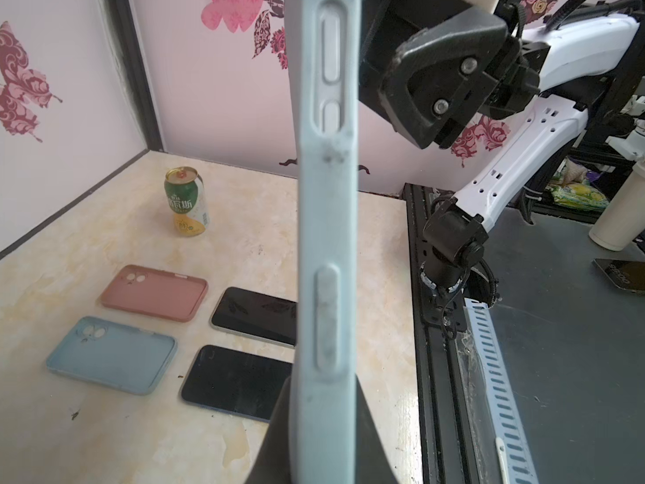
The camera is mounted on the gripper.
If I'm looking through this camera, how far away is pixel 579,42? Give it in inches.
Roughly 13 in.
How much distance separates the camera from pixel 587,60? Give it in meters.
Roughly 0.34 m.
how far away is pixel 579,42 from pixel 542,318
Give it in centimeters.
Estimated: 40 cm.
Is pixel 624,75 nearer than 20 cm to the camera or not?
no
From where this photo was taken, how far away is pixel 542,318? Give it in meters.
Around 0.53 m.
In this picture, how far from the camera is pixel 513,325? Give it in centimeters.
Close to 51 cm.
